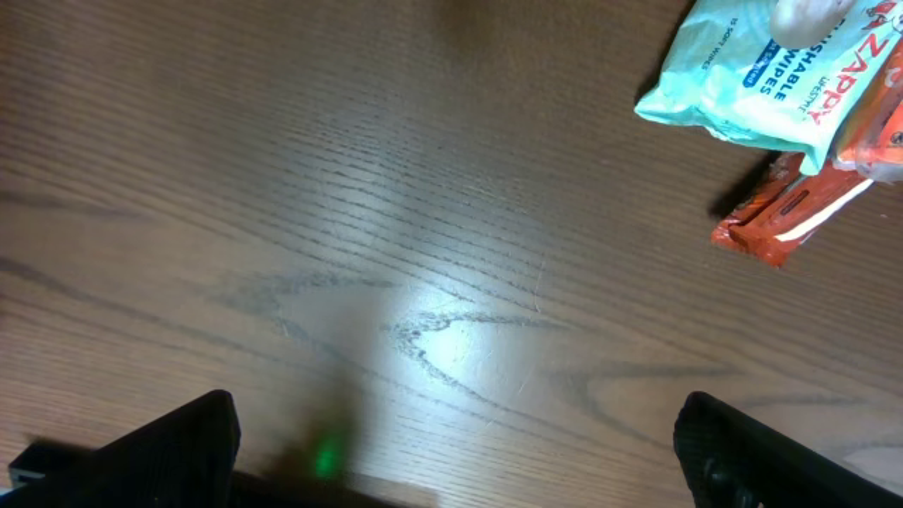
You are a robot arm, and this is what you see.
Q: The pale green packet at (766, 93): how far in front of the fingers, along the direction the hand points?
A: Approximately 12.4 cm.
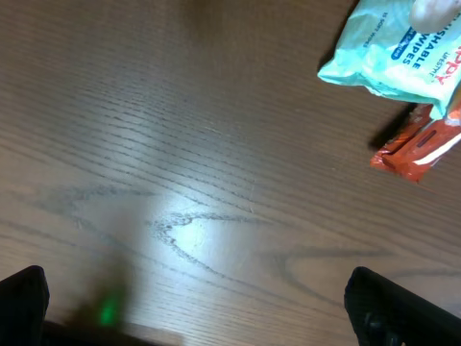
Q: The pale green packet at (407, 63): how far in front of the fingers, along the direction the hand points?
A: Approximately 12.4 cm.
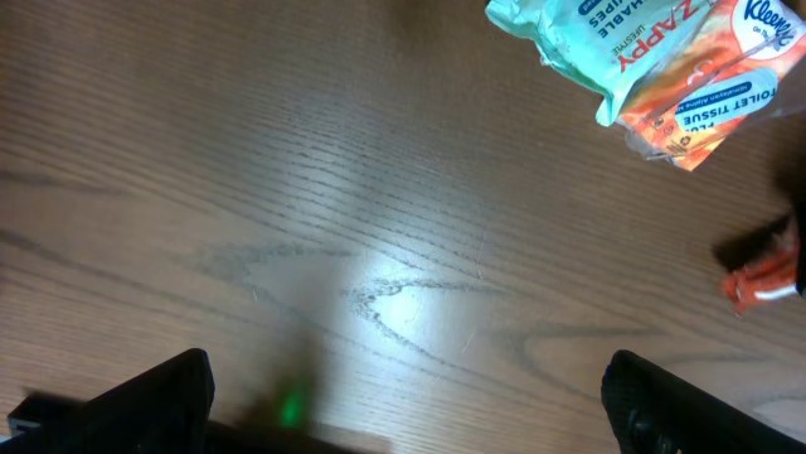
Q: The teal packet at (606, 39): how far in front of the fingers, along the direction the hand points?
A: Approximately 11.9 cm.
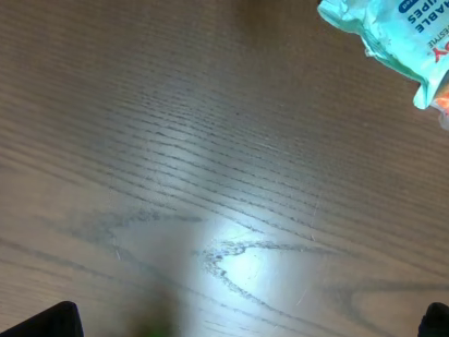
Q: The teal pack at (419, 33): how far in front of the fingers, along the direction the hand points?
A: Approximately 11.9 cm.
